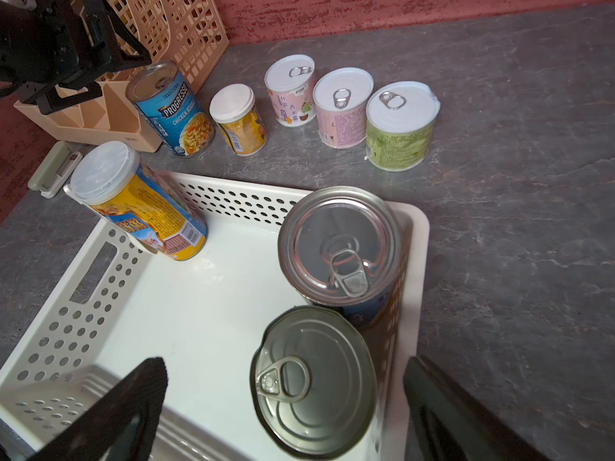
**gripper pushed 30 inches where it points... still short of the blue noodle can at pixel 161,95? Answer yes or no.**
no

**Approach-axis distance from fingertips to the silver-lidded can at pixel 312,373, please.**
1.5 inches along the approach axis.

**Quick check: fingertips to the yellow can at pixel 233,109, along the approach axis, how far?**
Roughly 12.5 inches.

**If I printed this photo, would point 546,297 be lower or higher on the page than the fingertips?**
In the photo, point 546,297 appears higher than the fingertips.

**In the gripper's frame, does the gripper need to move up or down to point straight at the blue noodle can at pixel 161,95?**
It's up in the gripper's frame.

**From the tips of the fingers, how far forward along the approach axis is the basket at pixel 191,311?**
Approximately 6.7 inches.

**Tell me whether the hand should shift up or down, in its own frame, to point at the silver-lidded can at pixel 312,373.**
The gripper should go down.

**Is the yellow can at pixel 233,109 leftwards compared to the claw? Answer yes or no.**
yes

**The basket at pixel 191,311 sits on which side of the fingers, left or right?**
Left.

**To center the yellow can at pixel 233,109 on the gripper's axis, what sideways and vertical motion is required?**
Move 2.7 inches left and 2.5 inches up.

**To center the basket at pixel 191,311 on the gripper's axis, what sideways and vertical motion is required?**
The gripper should go 4.2 inches left and 5.3 inches down.

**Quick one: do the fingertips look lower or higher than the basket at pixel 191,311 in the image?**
In the image, the fingertips appear lower than the basket at pixel 191,311.

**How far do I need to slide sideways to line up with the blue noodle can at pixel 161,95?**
About 6.7 inches left.

